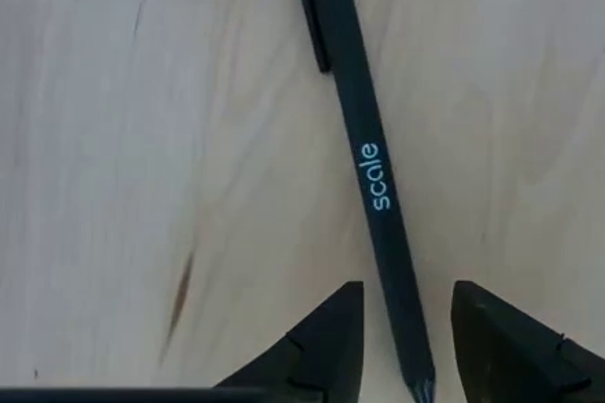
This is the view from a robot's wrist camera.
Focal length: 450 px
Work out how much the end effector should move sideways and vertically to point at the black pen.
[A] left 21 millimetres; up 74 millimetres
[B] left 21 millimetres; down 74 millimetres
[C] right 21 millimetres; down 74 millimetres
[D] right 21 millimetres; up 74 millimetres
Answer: [A]
